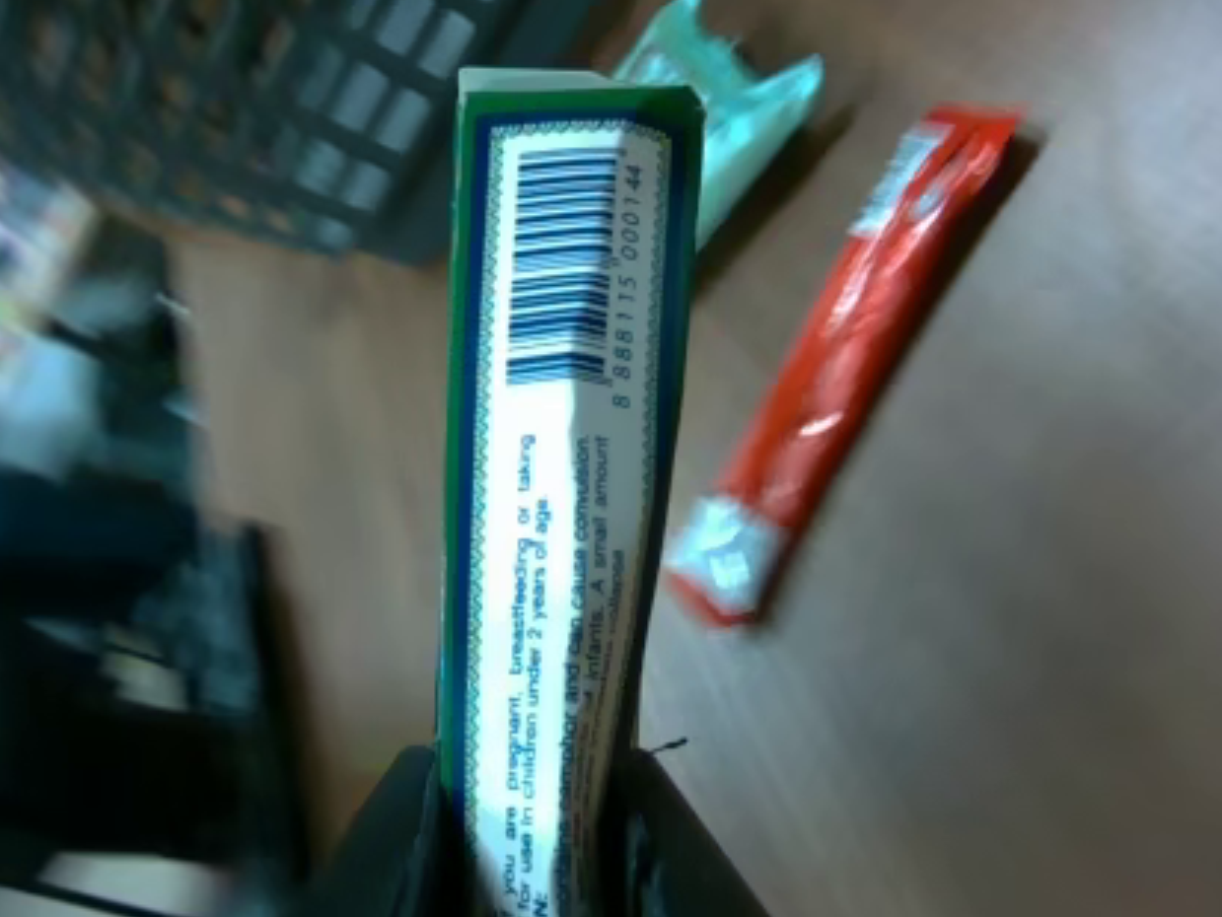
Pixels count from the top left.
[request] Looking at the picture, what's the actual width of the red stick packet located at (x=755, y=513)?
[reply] Looks like 26 mm.
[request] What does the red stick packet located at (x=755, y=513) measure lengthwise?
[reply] I'd say 153 mm.
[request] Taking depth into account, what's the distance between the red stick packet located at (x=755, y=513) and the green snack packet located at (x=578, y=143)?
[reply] The distance is about 196 mm.
